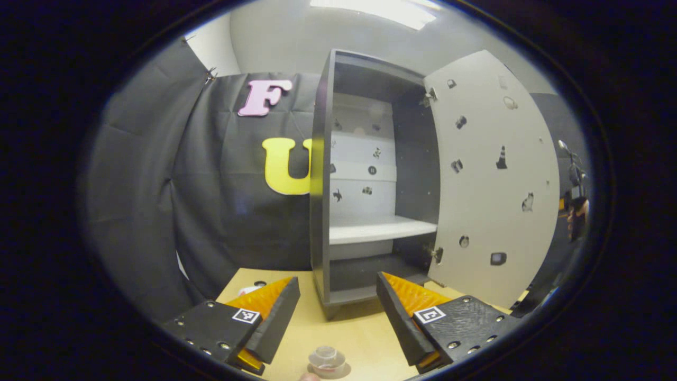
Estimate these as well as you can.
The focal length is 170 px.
Identify the one closer to the camera: the cabinet at 321,180 or the spot at 248,148. Answer: The cabinet at 321,180.
how far away is the spot at 350,74 from the camera in this shot Answer: 46.8 cm.
The spot at 429,170 is it farther from camera than the spot at 251,160? Answer: No.
Can you tell if the spot at 253,134 is more than 32 cm away from the camera? Answer: Yes.
How far does the spot at 465,137 lie from the point of view of this shot? Answer: 35.1 cm.
